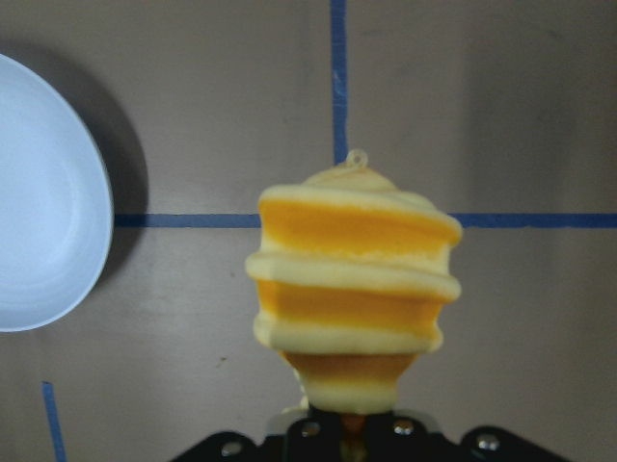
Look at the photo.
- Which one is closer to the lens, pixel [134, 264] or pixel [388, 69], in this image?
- Pixel [388, 69] is nearer the lens.
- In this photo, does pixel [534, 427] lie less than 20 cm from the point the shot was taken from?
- No.
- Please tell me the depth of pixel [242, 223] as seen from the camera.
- Estimated at 31.8 cm.
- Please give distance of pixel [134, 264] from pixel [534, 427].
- Roughly 32.2 cm.
